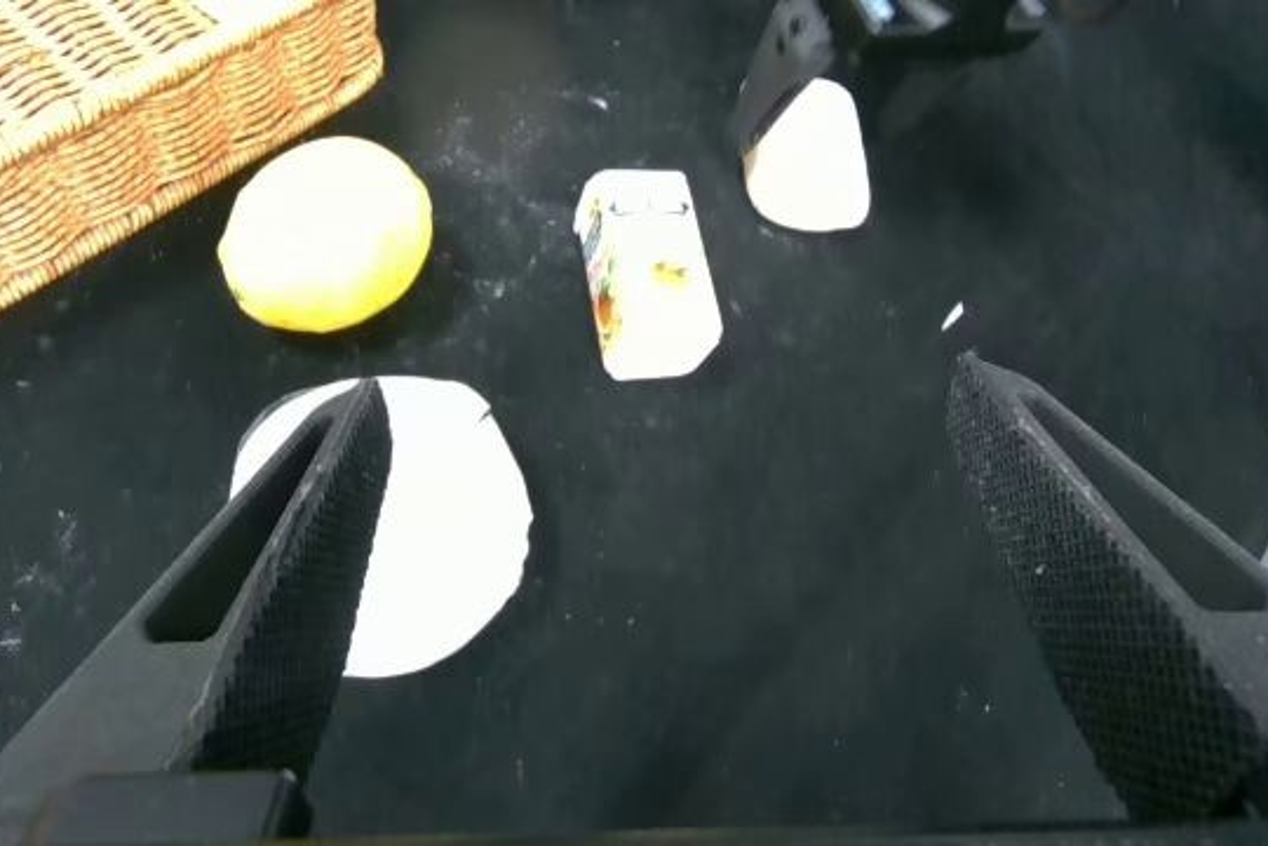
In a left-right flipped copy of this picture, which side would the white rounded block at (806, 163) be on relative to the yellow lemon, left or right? left
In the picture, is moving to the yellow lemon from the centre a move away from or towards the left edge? towards
